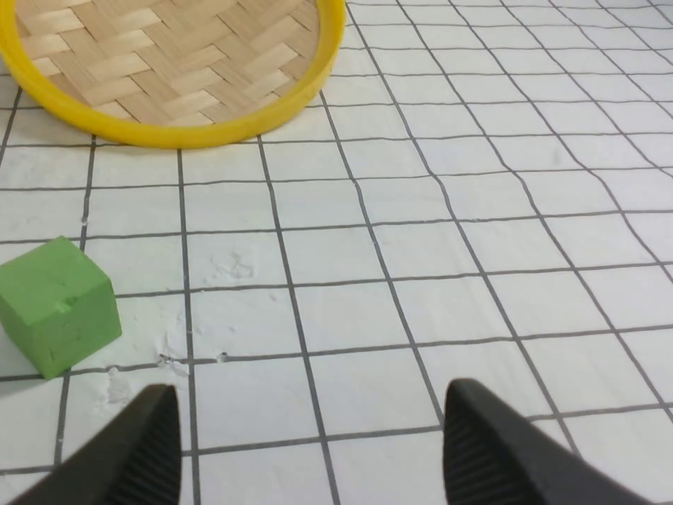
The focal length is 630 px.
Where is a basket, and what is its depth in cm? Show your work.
Pixel: (174, 74)
Edges: (12, 73), (329, 73)
Apparent span = 329 - 12 = 317 px
True span ≈ 18.2 cm
Distance from the camera = focal length · true span / apparent span = 630 · 18.2 / 317 = 36.2 cm
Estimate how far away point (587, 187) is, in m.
0.366
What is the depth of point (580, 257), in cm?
32.2
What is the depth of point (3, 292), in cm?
23.2
